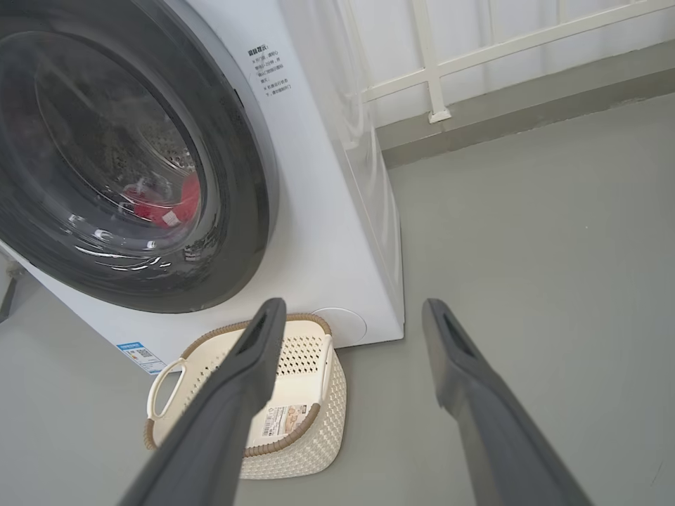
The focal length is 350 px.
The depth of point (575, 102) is 105 cm.
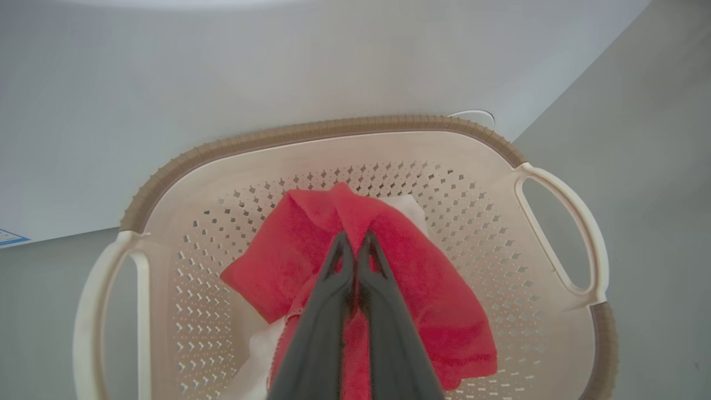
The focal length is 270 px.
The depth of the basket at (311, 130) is 22 cm.
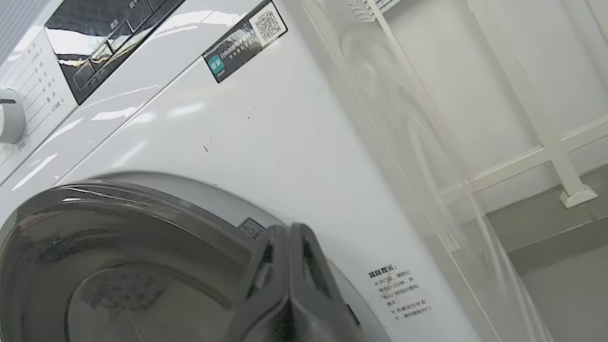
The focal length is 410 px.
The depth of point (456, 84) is 120 cm.
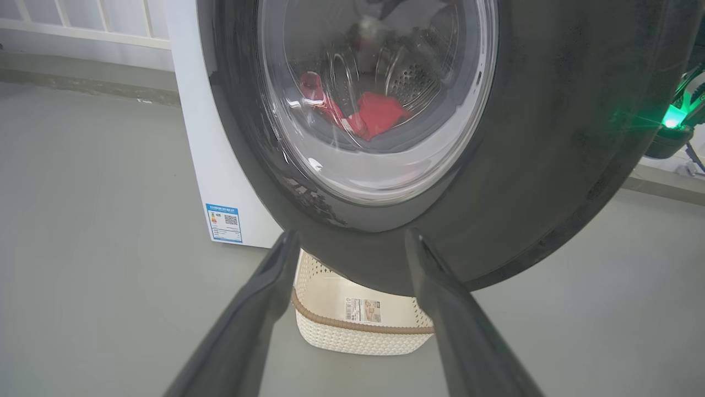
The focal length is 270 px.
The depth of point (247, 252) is 65 cm.
